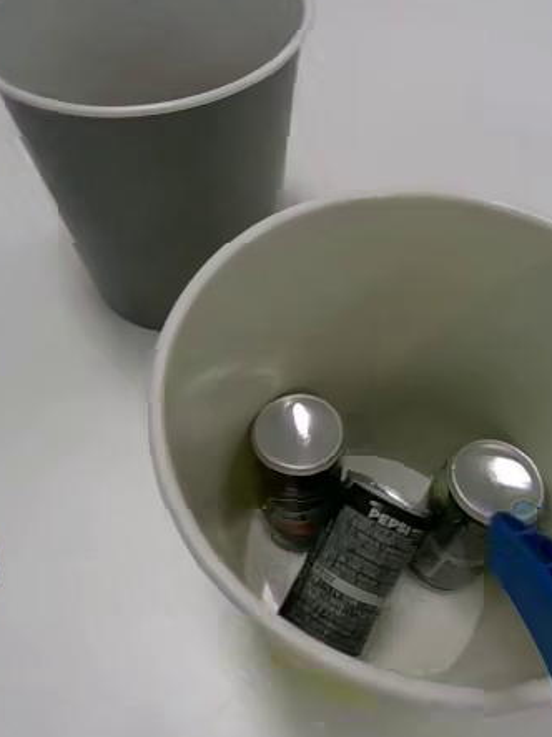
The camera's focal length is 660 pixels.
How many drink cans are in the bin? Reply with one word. Three
Estimate depth: point (408, 415). I need it in metres. Return JSON. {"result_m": 0.417}
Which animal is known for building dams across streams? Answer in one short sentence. Beavers are known for building dams across streams.
From this vantage point, how far off is the can at (358, 556)? I need it in metres. Return JSON. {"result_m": 0.336}
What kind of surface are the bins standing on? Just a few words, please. A plain white surface
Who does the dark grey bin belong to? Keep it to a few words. Can't tell from the photo
